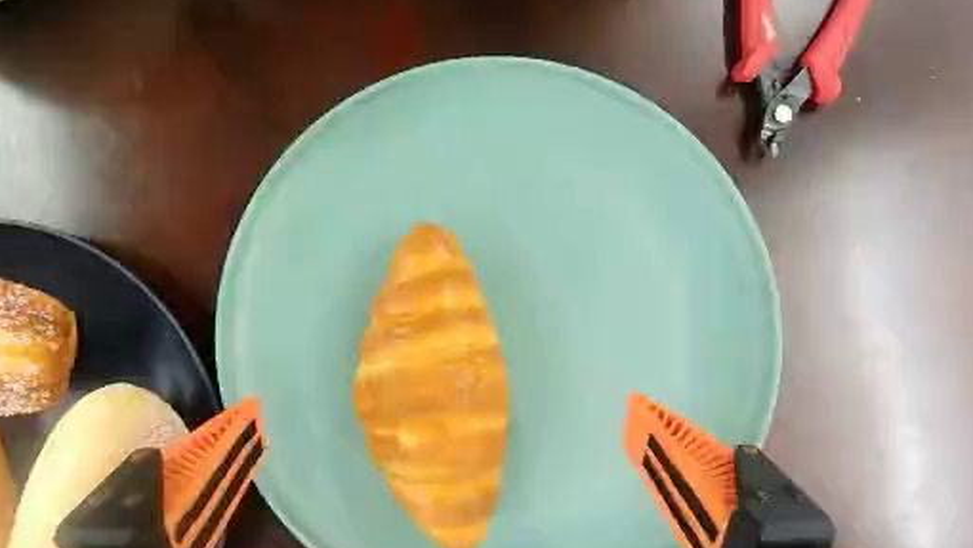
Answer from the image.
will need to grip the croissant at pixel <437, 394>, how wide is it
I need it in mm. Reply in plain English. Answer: The croissant at pixel <437, 394> measures 65 millimeters across.
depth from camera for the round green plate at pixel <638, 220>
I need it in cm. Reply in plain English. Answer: The distance from the camera to the round green plate at pixel <638, 220> is 21.9 centimeters.
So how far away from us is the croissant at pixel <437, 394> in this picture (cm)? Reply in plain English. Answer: Looking through the camera, the croissant at pixel <437, 394> is about 18.0 centimeters away.
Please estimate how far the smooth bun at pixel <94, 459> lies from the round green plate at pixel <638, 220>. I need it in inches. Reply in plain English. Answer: The Euclidean distance from the smooth bun at pixel <94, 459> to the round green plate at pixel <638, 220> measures 10.1 inches.
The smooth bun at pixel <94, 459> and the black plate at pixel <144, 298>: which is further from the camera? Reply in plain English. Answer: Of the smooth bun at pixel <94, 459> and the black plate at pixel <144, 298>, the more distant from the viewpoint is the black plate.
